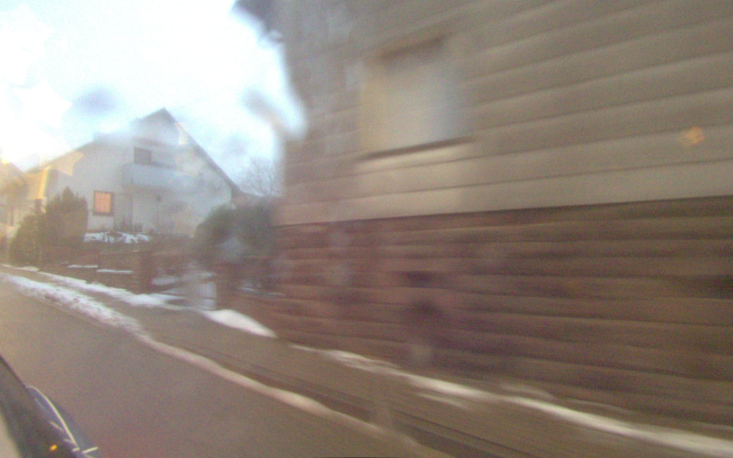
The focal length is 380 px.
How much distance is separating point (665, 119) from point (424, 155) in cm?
209

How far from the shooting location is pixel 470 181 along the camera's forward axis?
390 cm

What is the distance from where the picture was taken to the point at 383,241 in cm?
440

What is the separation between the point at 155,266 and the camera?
9213 mm

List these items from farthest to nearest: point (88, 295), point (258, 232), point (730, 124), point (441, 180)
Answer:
point (258, 232) > point (88, 295) > point (441, 180) > point (730, 124)

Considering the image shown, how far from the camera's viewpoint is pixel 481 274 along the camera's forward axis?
12.5 ft

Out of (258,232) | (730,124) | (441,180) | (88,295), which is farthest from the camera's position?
(258,232)

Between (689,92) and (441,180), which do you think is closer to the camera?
(689,92)

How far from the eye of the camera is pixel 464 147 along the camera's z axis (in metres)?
3.95

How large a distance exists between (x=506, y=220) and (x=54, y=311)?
868 centimetres

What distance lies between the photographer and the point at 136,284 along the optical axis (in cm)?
938

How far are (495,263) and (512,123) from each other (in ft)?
4.38

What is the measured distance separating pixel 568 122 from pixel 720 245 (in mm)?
1474

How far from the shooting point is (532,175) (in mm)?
3607

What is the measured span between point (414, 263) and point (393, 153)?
1253 millimetres

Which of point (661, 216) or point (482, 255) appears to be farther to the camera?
point (482, 255)

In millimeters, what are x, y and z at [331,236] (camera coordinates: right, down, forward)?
(-371, 111, 4815)

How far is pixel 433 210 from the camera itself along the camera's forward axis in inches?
161

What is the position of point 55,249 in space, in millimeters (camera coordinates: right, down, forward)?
(-12295, 855, 15320)

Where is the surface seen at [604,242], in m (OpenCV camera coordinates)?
(2.10, 0.12, 3.29)

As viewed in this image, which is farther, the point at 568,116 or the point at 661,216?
the point at 568,116

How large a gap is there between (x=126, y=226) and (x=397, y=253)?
2204cm

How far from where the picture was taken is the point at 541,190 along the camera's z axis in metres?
3.54
